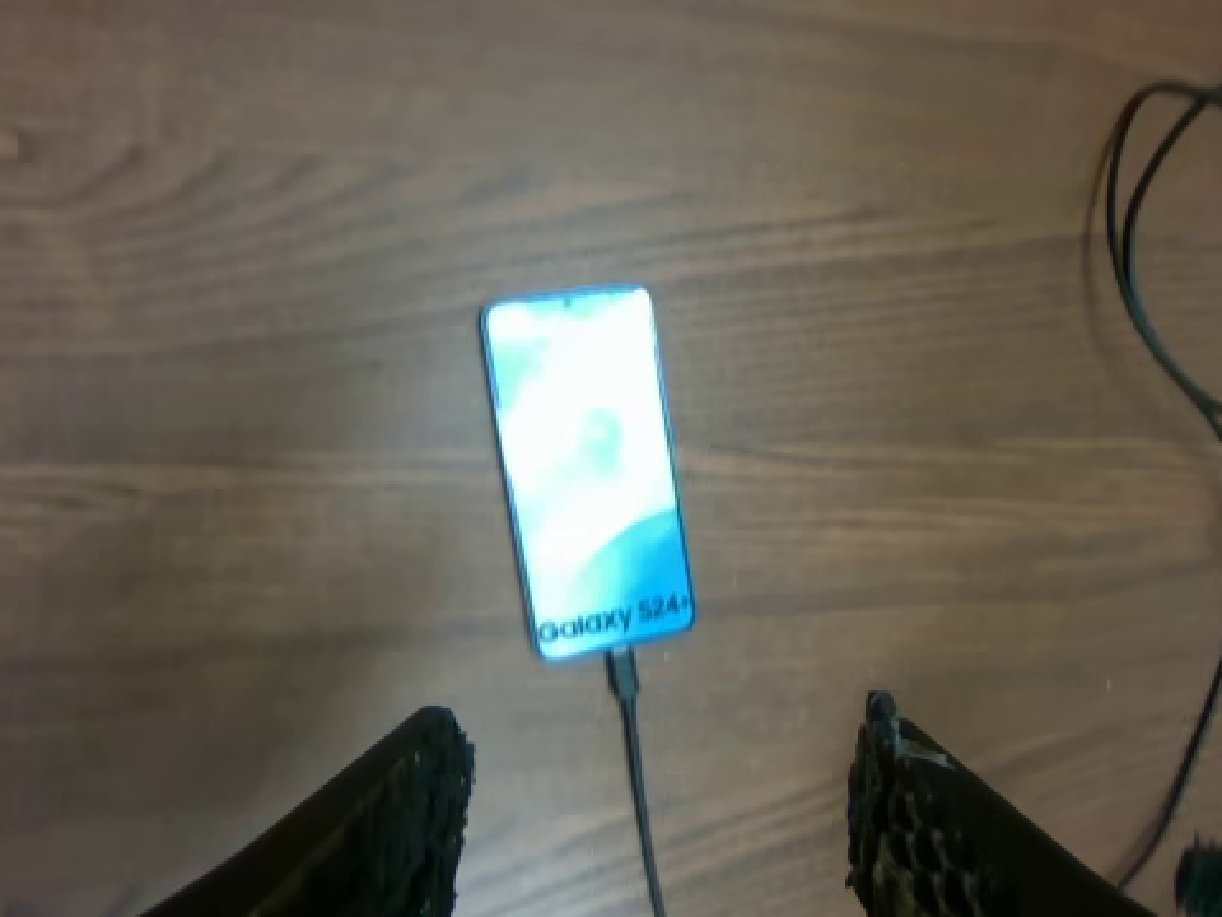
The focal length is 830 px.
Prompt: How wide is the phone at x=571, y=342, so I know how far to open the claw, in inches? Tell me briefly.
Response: Edge to edge, the phone at x=571, y=342 spans 2.9 inches.

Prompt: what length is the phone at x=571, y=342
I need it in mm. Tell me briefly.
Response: At its longest, the phone at x=571, y=342 measures roughly 156 millimetres.

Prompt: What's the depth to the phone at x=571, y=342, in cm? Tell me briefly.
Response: From where the picture was taken, the phone at x=571, y=342 is about 36.0 centimetres away.

